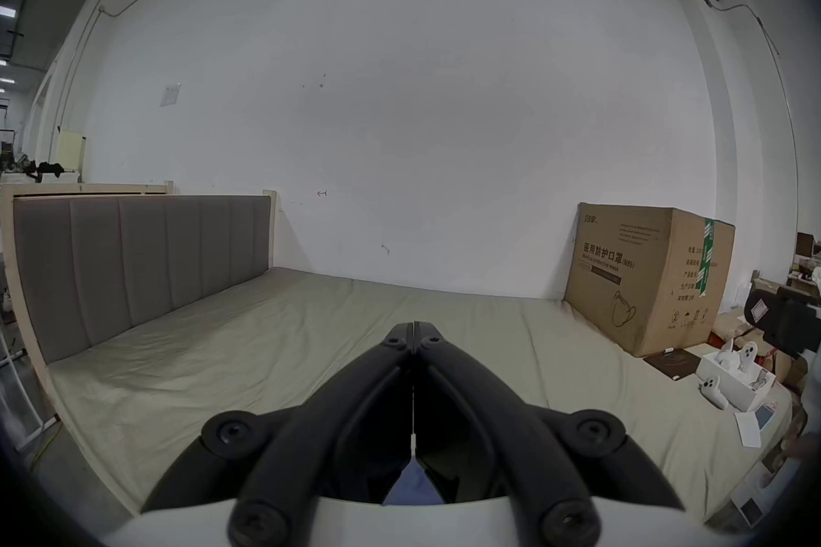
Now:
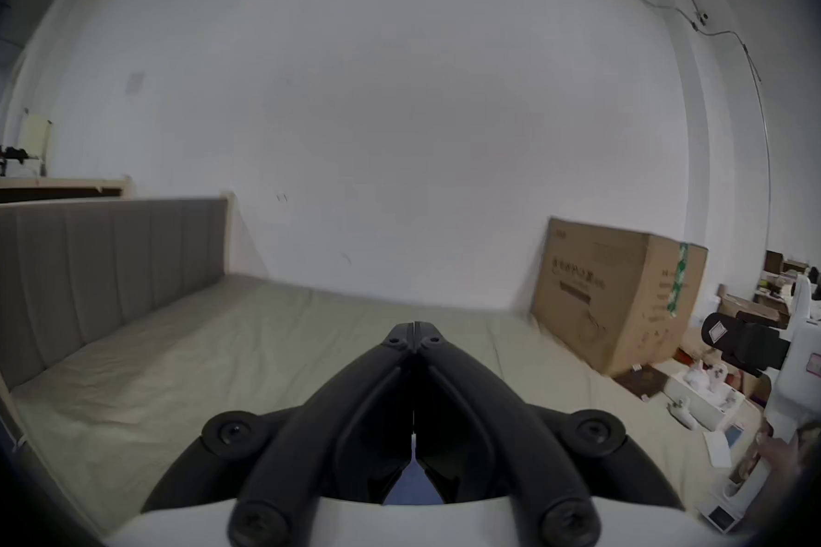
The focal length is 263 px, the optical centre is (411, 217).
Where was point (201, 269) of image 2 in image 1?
[247, 263]
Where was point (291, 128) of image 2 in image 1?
[329, 129]
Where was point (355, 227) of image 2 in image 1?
[393, 219]
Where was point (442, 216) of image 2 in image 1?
[475, 206]
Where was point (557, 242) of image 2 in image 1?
[587, 227]
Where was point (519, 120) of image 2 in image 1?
[544, 111]
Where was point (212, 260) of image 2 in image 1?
[258, 254]
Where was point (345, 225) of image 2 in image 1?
[383, 218]
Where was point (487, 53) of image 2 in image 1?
[508, 49]
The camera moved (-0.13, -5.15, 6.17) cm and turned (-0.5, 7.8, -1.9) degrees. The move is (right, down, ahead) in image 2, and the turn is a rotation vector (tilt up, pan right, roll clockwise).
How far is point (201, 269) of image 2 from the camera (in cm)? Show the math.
In image 1: (247, 263)
Lens distortion: too large to triangulate
Depth ≈ 83.6 cm
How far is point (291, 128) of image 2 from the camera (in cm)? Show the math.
In image 1: (329, 129)
Lens distortion: too large to triangulate
Depth ≈ 107.9 cm
